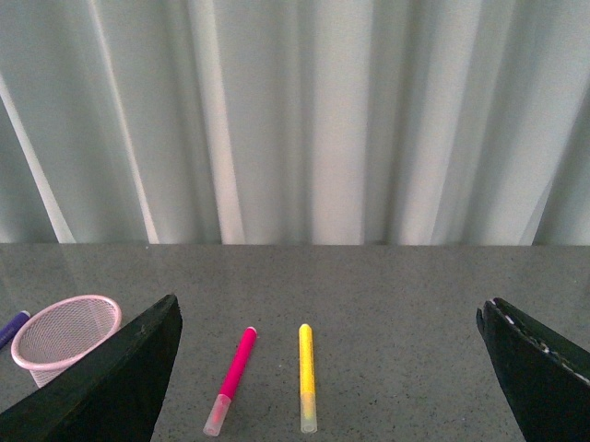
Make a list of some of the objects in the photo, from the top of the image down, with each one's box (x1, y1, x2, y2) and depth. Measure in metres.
white curtain: [0, 0, 590, 244]; 0.532 m
pink mesh basket: [11, 295, 122, 388]; 0.361 m
dark purple marker: [0, 310, 30, 349]; 0.471 m
yellow marker: [299, 324, 317, 433]; 0.386 m
pink marker: [204, 327, 257, 436]; 0.348 m

